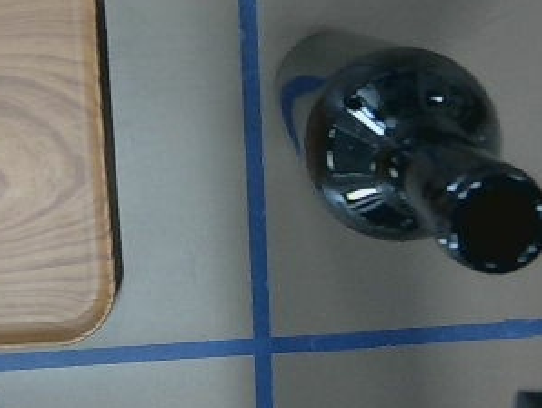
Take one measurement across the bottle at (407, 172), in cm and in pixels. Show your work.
Physical size ≈ 7.0 cm
Opposite edges: (386, 239), (445, 57)
Size in the image = √((445 - 386)² + (239 - 57)²) = 191 px
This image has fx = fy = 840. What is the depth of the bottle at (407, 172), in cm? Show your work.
Depth = focal length × physical size / size in the image = 840 × 7.0 / 191 = 30.8 cm
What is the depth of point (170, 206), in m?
0.48
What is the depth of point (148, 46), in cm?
46.3
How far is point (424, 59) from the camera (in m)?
0.31
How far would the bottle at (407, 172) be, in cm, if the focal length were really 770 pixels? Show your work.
Depth = focal length × physical size / size in the image = 770 × 7.0 / 191 = 28.2 cm
